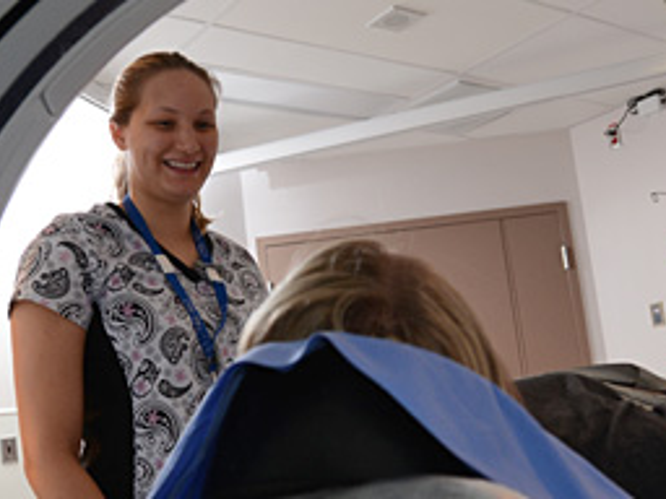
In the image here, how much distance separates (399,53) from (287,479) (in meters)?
2.96

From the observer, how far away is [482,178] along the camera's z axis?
4518mm

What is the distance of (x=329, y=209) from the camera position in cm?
445

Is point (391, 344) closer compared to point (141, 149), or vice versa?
point (391, 344)

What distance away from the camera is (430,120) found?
3490mm

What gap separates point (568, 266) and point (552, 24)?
1.52 meters

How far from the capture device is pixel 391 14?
2.98 metres

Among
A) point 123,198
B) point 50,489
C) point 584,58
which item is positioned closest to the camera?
point 50,489

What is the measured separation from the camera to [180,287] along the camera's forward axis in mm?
923

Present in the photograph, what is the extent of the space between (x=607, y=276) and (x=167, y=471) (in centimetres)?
402

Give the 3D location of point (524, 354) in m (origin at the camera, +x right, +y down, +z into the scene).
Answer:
(0.80, 0.44, 4.46)

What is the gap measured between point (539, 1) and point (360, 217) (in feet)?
5.37

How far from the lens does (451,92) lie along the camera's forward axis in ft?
12.6

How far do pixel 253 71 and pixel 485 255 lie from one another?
5.08 ft

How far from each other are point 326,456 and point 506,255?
4066 mm

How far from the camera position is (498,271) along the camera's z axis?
4525mm

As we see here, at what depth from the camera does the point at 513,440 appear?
0.60 m

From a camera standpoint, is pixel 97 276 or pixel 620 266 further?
pixel 620 266

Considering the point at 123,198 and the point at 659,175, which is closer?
the point at 123,198

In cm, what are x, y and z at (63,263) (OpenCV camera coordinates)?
(-23, 1, 88)

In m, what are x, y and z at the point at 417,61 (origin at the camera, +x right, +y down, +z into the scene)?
(0.28, -0.62, 3.47)

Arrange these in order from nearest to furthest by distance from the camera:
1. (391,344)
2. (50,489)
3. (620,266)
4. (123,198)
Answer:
1. (391,344)
2. (50,489)
3. (123,198)
4. (620,266)

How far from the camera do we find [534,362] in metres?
4.46
